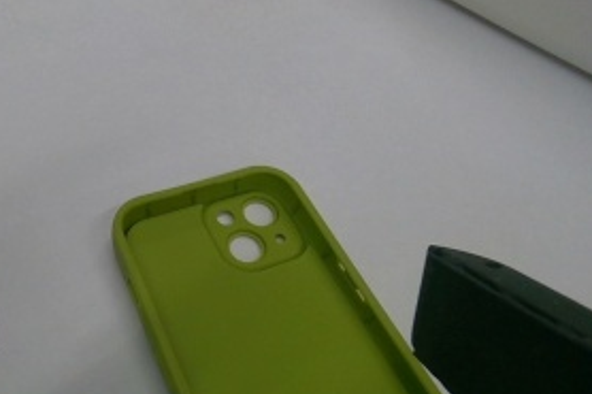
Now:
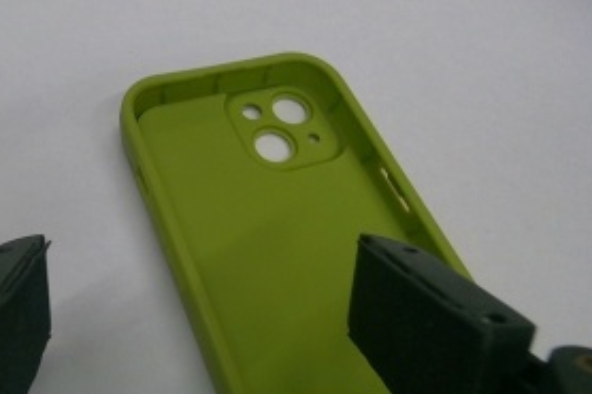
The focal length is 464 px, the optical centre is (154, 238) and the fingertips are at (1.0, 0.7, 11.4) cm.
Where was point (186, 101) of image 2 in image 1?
[168, 213]
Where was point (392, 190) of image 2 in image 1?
[349, 283]
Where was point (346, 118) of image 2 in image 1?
[306, 218]
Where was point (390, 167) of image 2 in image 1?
[345, 263]
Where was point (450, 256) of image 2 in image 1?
[401, 345]
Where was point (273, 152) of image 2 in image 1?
[245, 253]
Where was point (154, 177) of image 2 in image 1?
[139, 281]
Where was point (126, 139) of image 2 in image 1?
[118, 253]
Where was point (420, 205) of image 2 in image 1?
[372, 298]
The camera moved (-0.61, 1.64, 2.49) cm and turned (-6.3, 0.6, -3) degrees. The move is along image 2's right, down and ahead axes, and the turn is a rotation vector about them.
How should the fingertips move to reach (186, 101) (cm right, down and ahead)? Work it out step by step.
In image 1: (168, 213)
Lens distortion: small
With the camera's turn undone = (168, 213) rotated by (6.3, -0.6, 3) degrees = (166, 162)
Disparity in y = 162 − 101 = 61 px
Pixels from centre = 162 − 238 = -76 px
Depth = (focal length × move down − pixels from centre × move ahead) ÷ disparity = (464 × 1.64 − (-76) × 2.49) ÷ 61 = (760.96 − (-189.24)) ÷ 61 = 950.2 ÷ 61 = 15.6 cm
Right of the camera = (x − centre x) × depth ÷ focal length = (186 − 154) × 15.6 ÷ 464 = 1.1 cm
Down from the camera = (y − centre y) × depth ÷ focal length = (101 − 238) × 15.6 ÷ 464 = -4.6 cm
From the fingertips = (right, down, depth) − fingertips = (1.1, -4.6, 15.6) − (1.0, 0.7, 11.4) = (0.1, -5.3, 4.2) cm
Would the fingertips close on that exact spot? no
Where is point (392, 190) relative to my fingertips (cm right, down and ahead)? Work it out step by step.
In image 1: (349, 283)
Lens distortion: small
With the camera's turn undone = (349, 283) rotated by (6.3, -0.6, 3) degrees = (341, 242)
Disparity in y = 242 − 190 = 52 px
Pixels from centre = 242 − 238 = 4 px
Depth = (focal length × move down − pixels from centre × move ahead) ÷ disparity = (464 × 1.64 − 4 × 2.49) ÷ 52 = (760.96 − 9.96) ÷ 52 = 751 ÷ 52 = 14.4 cm
Right of the camera = (x − centre x) × depth ÷ focal length = (392 − 154) × 14.4 ÷ 464 = 7.4 cm
Down from the camera = (y − centre y) × depth ÷ focal length = (190 − 238) × 14.4 ÷ 464 = -1.5 cm
From the fingertips = (right, down, depth) − fingertips = (7.4, -1.5, 14.4) − (1.0, 0.7, 11.4) = (6.4, -2.2, 3.0) cm
Would the fingertips close on that exact spot? no
